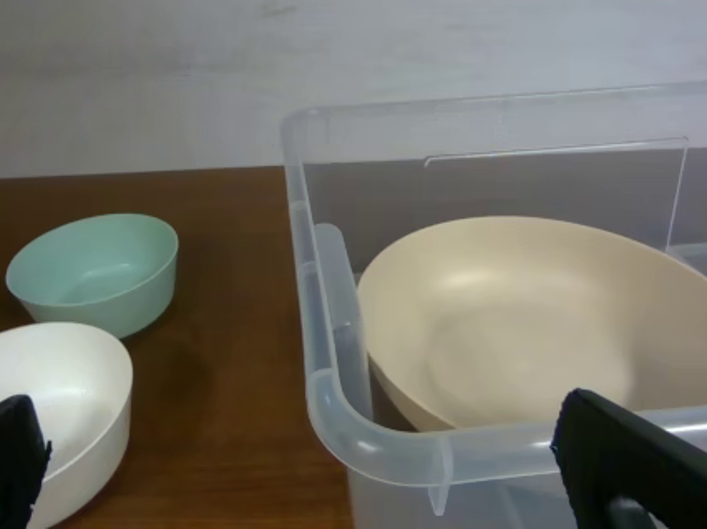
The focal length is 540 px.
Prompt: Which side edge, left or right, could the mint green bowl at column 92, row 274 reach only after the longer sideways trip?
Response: right

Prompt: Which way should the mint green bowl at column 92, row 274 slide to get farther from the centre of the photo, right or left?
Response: left

